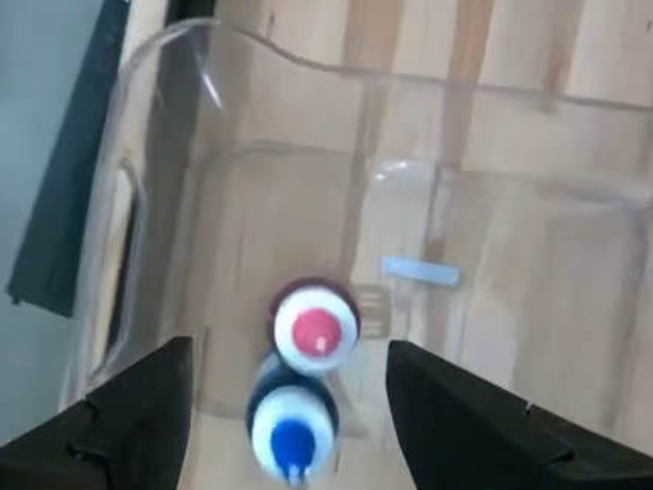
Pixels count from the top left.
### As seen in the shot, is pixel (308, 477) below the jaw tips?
Yes.

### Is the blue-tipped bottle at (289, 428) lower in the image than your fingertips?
Yes.

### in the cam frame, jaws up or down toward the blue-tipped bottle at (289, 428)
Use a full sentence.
For pointing at the blue-tipped bottle at (289, 428), the required shift in the wrist image is down.

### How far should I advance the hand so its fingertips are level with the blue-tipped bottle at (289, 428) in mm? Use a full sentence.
Measured along the approach axis, the fingertips are short of the blue-tipped bottle at (289, 428) by 35 mm.

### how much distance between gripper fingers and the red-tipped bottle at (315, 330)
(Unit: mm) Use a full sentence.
The gap from the gripper tips to the red-tipped bottle at (315, 330) is around 52 mm.

